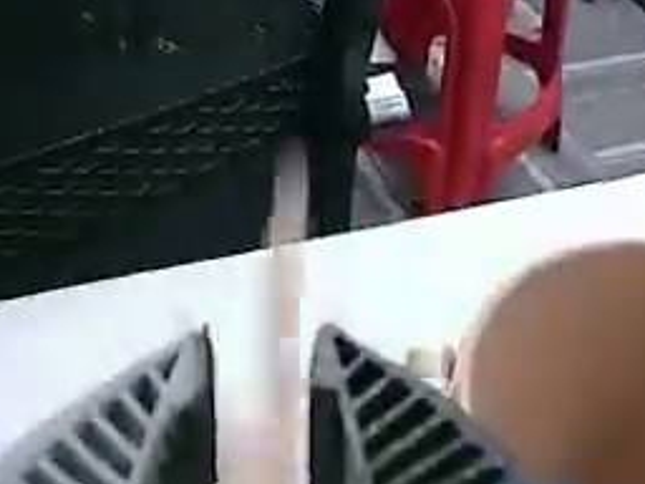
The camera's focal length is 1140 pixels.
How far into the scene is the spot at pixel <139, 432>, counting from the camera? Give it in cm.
10.4 centimetres, roughly.
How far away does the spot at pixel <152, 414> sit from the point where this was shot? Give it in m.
Somewhere near 0.106 metres.
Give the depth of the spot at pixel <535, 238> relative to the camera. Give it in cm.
It's 41.9 centimetres away.
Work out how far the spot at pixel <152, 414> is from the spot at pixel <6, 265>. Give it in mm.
Just about 498 millimetres.
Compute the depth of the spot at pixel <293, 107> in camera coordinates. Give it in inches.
The spot at pixel <293, 107> sits about 23.0 inches away.
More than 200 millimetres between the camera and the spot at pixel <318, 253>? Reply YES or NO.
YES
